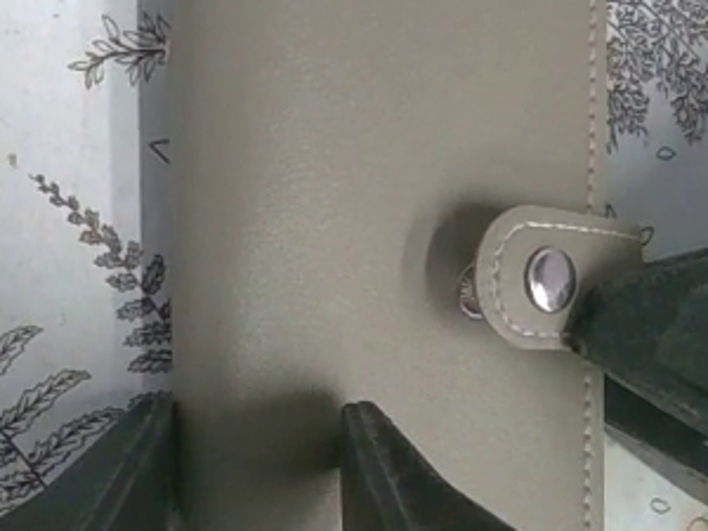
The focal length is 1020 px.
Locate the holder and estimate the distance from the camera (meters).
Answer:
(378, 187), 0.151 meters

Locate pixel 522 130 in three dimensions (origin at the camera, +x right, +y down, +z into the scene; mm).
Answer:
(26, -21, 163)

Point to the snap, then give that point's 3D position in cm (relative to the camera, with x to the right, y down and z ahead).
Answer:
(546,282), at (2.8, 0.3, 15.3)

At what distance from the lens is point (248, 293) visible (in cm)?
14.2

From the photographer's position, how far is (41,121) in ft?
0.462

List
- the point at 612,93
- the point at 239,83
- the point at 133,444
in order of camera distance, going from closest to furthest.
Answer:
1. the point at 133,444
2. the point at 239,83
3. the point at 612,93

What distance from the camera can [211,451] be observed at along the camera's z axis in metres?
0.142

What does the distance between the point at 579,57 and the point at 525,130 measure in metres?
0.016

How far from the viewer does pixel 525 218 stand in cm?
15.3

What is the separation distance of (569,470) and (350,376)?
0.044 m

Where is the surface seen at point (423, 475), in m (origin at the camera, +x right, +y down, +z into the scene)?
(0.007, 0.023, 0.112)

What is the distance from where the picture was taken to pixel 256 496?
144 mm

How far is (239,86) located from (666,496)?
13.2 centimetres

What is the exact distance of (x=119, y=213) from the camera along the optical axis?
0.482 feet

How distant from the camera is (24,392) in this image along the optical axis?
13.8 centimetres

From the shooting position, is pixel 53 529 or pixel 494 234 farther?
pixel 494 234

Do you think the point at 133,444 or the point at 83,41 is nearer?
the point at 133,444

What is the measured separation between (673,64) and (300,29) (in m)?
0.107

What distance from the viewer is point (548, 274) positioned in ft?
0.503
